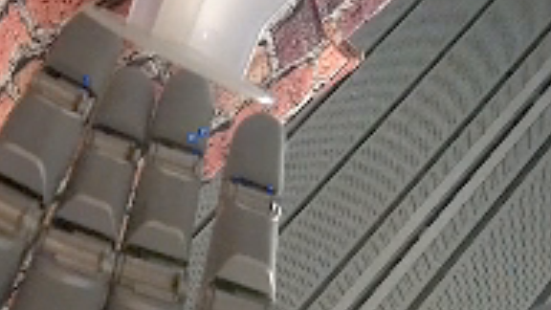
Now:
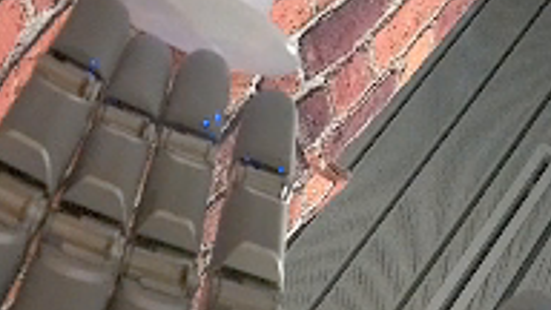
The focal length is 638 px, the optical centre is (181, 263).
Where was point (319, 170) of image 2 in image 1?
[335, 44]
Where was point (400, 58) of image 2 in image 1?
out of view
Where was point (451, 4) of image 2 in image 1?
out of view
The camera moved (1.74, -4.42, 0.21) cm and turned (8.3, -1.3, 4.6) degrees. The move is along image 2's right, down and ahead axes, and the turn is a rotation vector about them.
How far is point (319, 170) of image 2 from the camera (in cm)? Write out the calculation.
Match in image 1: (335, 44)
Lens distortion: small, but non-square pixels can throw off triangulation
Depth ≈ 87.1 cm
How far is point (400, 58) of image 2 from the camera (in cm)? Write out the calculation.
Match in image 1: out of view, so can't triangulate
Depth ≈ 92.9 cm
